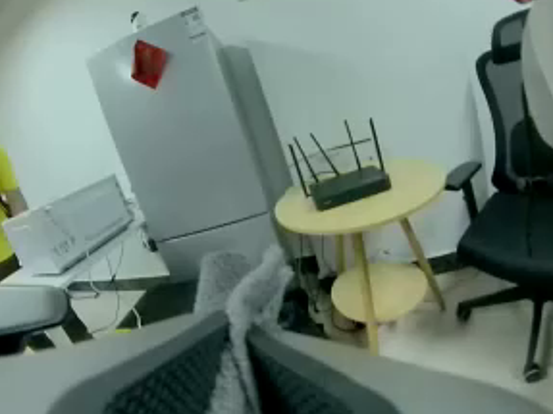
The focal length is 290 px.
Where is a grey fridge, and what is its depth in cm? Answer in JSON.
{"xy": [197, 145], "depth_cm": 112.2}
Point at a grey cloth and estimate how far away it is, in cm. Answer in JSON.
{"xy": [241, 285], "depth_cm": 11.4}
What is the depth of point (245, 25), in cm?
129.7
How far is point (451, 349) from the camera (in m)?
0.908
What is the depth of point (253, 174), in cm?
112.6
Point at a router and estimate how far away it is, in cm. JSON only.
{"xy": [343, 187], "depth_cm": 90.2}
